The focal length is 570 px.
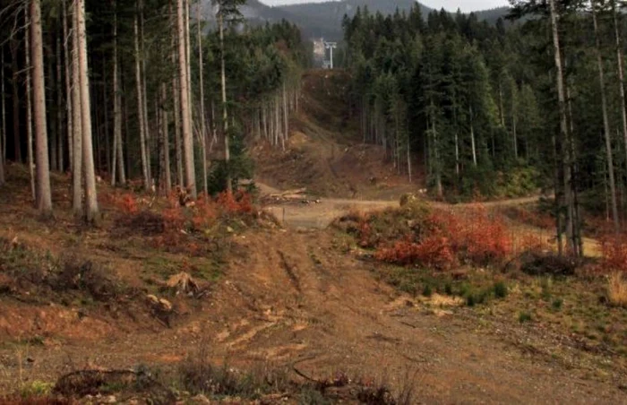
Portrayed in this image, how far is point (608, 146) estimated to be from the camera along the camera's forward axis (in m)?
28.2

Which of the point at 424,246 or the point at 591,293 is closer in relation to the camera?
the point at 591,293

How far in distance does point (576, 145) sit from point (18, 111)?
2846 cm

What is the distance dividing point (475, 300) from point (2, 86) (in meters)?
23.6

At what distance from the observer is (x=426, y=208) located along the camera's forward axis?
75.7 feet

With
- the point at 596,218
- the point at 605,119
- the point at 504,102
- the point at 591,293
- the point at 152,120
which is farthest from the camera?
the point at 504,102

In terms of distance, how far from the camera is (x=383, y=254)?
59.1 feet

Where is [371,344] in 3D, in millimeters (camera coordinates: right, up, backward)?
(1047, -2573, -10281)

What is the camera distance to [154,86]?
1200 inches

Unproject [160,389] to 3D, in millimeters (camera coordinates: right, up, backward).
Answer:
(-1495, -1828, -5555)

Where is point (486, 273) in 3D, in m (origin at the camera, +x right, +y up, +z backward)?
(4.93, -2.02, -16.12)

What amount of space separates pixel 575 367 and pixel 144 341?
725 cm

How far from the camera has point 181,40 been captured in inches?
907

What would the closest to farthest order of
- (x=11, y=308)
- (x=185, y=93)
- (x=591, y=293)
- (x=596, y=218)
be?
(x=11, y=308), (x=591, y=293), (x=185, y=93), (x=596, y=218)

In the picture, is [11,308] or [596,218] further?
[596,218]

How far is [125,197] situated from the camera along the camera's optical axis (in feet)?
65.3

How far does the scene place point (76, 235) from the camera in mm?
15023

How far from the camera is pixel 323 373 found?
318 inches

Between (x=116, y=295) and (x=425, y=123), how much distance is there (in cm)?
5110

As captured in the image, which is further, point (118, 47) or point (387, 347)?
point (118, 47)

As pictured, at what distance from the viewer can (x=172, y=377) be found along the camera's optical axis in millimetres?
6289

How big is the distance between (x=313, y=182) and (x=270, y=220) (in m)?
41.9

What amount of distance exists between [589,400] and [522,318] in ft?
14.0
